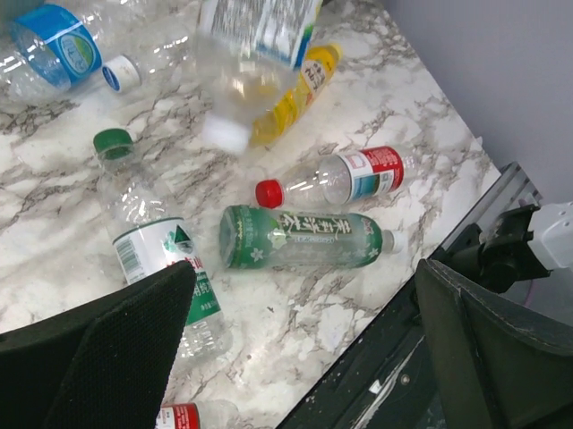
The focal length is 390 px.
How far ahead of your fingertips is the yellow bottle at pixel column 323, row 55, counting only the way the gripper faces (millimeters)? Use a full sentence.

In the pointing direction, the distance still to close between the jaws and the yellow bottle at pixel column 323, row 55 is 410 mm.

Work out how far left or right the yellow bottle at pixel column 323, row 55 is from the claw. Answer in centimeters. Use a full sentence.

The lateral move that lines the hand up with the yellow bottle at pixel column 323, row 55 is 1.2 cm to the right.

